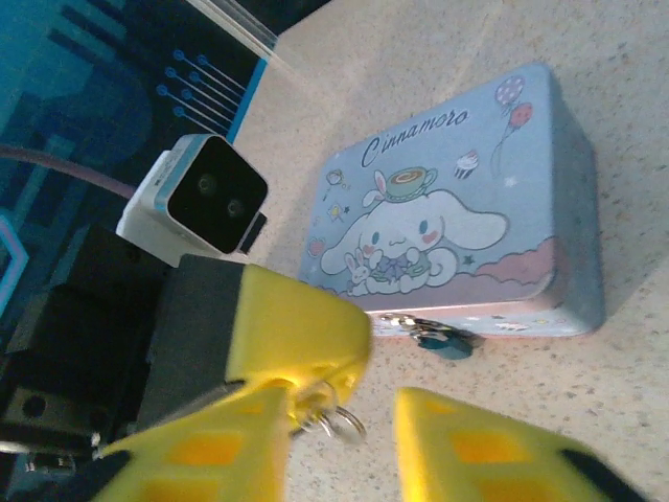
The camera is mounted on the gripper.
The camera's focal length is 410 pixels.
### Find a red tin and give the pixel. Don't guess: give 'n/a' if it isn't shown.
n/a

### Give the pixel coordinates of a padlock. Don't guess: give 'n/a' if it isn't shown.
(444, 337)

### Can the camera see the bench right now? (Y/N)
Y

